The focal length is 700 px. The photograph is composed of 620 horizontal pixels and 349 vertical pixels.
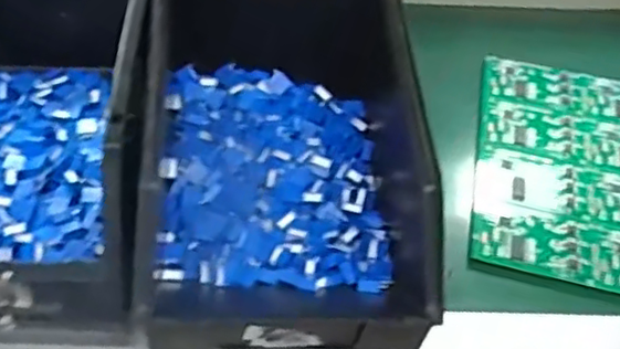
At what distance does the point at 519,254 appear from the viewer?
1.514 ft

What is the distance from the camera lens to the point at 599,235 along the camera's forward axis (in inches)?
18.83

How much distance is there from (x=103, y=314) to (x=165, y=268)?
1.96 inches

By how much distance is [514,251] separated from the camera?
46.3 cm

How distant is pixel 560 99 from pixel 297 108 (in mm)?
222

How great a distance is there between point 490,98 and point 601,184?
103 millimetres

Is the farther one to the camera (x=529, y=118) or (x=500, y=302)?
(x=529, y=118)

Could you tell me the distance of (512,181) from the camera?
1.649 ft

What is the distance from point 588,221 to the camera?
0.486 metres

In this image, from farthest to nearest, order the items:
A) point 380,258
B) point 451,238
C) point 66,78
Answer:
point 66,78 → point 451,238 → point 380,258

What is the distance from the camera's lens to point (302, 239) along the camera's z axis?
424 millimetres

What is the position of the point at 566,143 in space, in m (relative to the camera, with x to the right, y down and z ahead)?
(0.189, -0.024, 0.532)

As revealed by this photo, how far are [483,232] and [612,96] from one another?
0.189 meters

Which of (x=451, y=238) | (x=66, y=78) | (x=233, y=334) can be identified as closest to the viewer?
(x=233, y=334)

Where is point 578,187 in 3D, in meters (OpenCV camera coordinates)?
(0.187, 0.008, 0.505)

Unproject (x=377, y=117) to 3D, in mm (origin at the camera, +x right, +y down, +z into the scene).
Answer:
(48, -41, 500)

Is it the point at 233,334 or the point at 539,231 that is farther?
the point at 539,231

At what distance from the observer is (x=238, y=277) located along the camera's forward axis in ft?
1.268

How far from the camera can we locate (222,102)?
1.602ft

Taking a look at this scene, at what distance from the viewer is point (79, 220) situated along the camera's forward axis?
0.420m

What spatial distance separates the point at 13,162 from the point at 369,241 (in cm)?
23.3

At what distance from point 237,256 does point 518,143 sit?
24.3cm

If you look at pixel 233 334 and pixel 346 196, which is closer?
pixel 233 334
